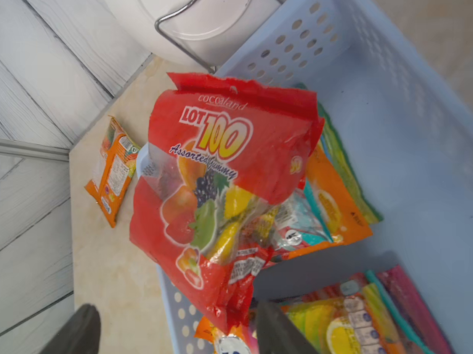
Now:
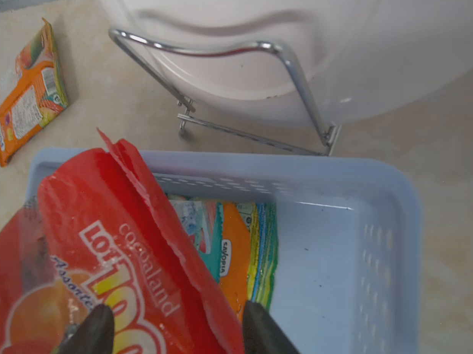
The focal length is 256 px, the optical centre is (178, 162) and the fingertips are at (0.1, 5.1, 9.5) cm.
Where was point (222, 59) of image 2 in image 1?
out of view
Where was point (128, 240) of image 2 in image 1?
[206, 100]
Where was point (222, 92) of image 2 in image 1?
[221, 27]
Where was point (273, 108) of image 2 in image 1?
[254, 13]
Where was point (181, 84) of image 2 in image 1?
[199, 46]
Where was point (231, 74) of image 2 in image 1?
[220, 10]
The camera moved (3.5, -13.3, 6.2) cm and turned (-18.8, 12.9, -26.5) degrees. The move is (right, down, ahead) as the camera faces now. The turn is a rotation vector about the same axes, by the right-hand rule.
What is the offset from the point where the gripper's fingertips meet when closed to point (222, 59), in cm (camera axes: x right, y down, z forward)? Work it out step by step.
Same point in image 1: out of view, so can't triangulate
Estimated depth ≈ 11.2 cm
Right of the camera ≈ 1.9 cm
Down from the camera ≈ -4.2 cm
From the fingertips = (right, down, depth) - fingertips = (1.9, -4.2, 11.2) - (0.1, 5.1, 9.5) = (1.8, -9.3, 1.7) cm
Would closing now pinch that exact spot? no
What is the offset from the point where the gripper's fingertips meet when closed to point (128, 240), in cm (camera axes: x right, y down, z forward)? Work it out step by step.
Same point in image 1: (206, 100)
Lens distortion: small
With the camera's turn undone = (206, 100) rotated by (18.8, -12.9, 26.5) degrees = (198, 13)
Parallax in y = 13 - 240 = -227 px
Pixels from centre = 13 - 162 = -149 px
Depth = (focal length * move down - pixels from centre * move ahead) / parallax = (256 * (-13.3) - (-149) * 6.2) / (-227) = (-3404.8 - (-923.8)) / (-227) = -2481 / (-227) = 10.9 cm
Right of the camera ≈ -2.1 cm
Down from the camera ≈ 3.1 cm
From the fingertips = (right, down, depth) - fingertips = (-2.1, 3.1, 10.9) - (0.1, 5.1, 9.5) = (-2.2, -2.0, 1.4) cm
Would closing now pinch that exact spot? no
